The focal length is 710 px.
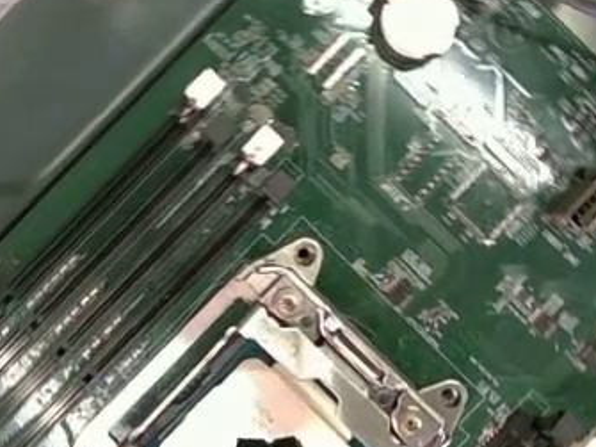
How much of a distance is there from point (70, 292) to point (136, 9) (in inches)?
3.35

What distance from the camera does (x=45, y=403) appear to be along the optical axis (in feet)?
0.622

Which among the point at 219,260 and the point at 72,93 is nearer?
the point at 72,93

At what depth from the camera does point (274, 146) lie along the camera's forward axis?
17.5 cm

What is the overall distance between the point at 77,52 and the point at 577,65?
0.458 feet

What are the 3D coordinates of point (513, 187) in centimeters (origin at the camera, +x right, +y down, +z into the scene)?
(5.9, -1.0, 20.1)

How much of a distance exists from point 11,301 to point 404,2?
5.26 inches

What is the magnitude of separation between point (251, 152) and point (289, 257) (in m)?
0.034

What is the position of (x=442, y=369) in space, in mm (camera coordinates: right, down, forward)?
(39, 40, 201)

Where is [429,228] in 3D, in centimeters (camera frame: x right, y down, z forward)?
(3.6, 0.1, 19.9)

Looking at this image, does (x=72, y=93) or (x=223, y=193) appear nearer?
(x=72, y=93)

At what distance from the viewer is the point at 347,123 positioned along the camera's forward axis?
7.70 inches

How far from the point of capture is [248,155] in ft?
0.588

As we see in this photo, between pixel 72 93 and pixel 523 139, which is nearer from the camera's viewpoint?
pixel 72 93

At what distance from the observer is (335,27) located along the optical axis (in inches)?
7.65

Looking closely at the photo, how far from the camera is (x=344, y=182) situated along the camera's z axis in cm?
19.6

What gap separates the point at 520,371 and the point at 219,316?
84mm

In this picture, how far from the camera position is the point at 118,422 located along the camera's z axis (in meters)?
0.192

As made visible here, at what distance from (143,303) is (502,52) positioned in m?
0.121

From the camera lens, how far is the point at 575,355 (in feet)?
0.671

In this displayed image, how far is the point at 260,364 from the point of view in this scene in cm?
18.8
